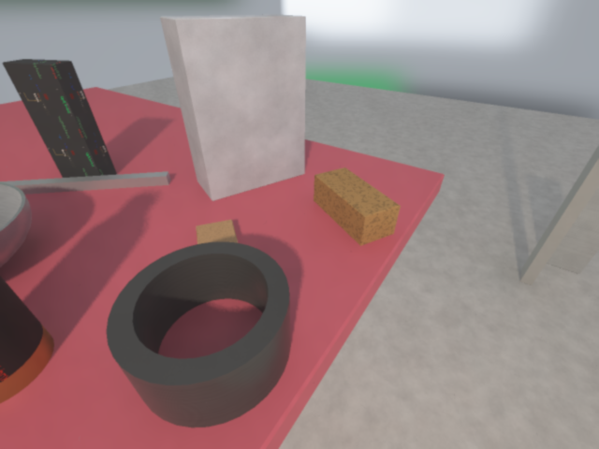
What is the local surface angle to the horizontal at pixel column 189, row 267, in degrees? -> 90 deg.
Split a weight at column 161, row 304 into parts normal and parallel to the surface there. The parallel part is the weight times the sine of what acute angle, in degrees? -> 90 deg.
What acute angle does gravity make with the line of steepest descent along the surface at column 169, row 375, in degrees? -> 90 deg.
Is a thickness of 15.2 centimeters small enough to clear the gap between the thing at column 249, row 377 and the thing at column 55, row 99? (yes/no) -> Yes.
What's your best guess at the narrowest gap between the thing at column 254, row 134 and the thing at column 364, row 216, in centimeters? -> 6.3 centimeters.
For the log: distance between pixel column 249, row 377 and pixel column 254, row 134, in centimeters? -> 25.7 centimeters.
